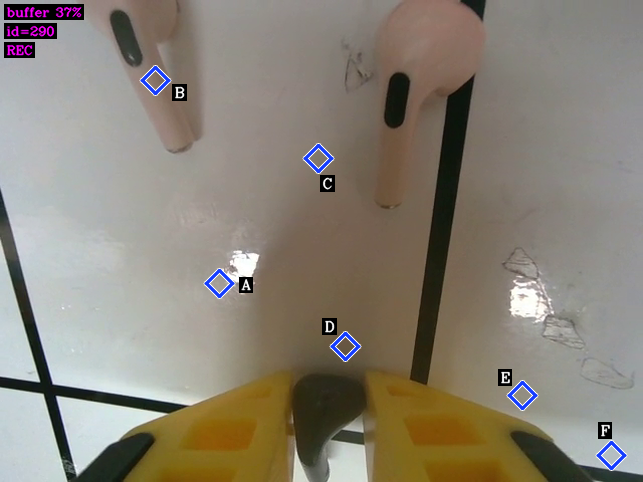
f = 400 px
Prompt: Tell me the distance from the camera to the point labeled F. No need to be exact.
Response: It's roughly 9 centimeters from the lens.

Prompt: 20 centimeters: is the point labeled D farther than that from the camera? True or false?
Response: false

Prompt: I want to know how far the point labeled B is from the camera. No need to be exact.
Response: Estimated at 7 centimeters.

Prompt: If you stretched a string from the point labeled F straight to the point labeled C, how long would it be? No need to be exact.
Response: Approximately 9 centimeters.

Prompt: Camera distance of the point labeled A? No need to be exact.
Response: It's roughly 9 centimeters from the lens.

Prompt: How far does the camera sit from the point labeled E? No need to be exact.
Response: The point labeled E sits about 9 centimeters away.

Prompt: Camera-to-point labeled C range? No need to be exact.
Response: The point labeled C sits about 8 centimeters away.

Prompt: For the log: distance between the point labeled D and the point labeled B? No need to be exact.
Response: Best guess: 6 centimeters.

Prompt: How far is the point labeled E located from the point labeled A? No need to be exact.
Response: Just about 7 centimeters.

